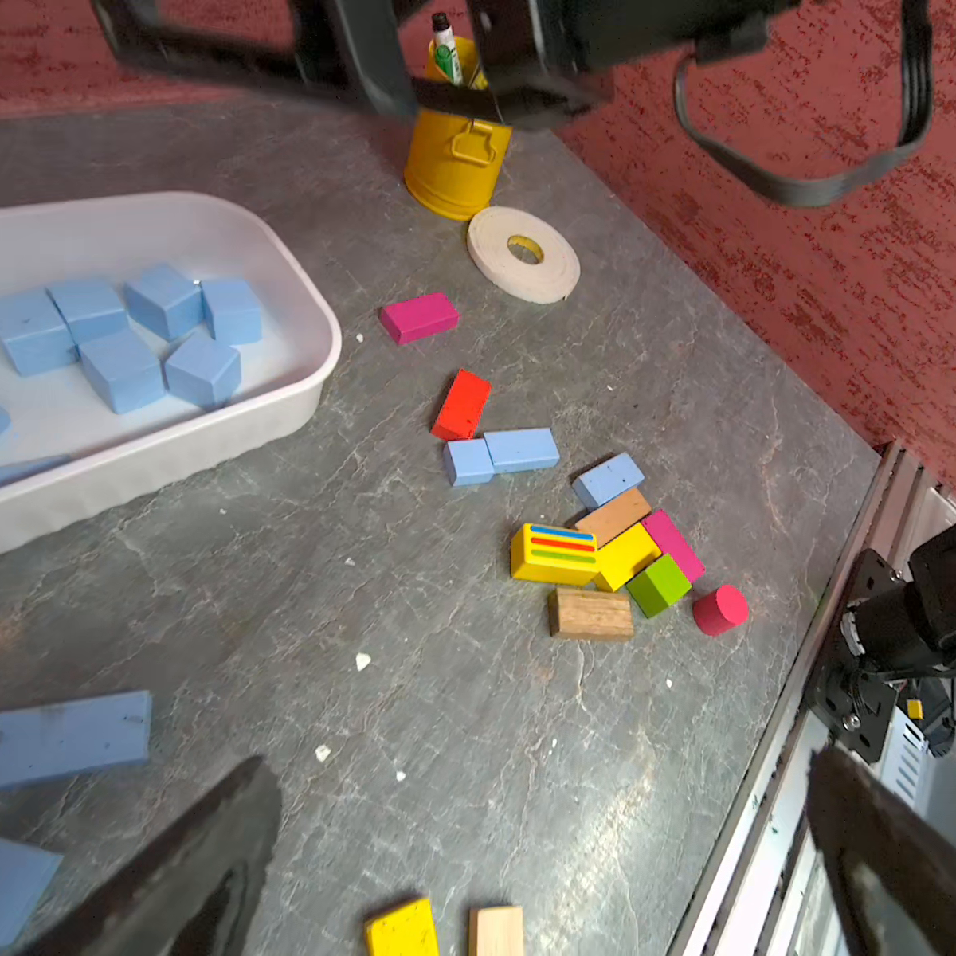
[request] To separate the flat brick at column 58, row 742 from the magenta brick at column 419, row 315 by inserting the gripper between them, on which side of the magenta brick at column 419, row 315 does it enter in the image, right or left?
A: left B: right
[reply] A
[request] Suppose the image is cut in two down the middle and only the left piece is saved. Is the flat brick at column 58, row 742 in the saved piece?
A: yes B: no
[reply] A
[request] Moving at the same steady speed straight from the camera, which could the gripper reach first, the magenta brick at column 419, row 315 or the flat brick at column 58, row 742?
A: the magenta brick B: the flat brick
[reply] B
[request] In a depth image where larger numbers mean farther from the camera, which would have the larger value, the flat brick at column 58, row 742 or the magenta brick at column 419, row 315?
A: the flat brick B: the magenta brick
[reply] B
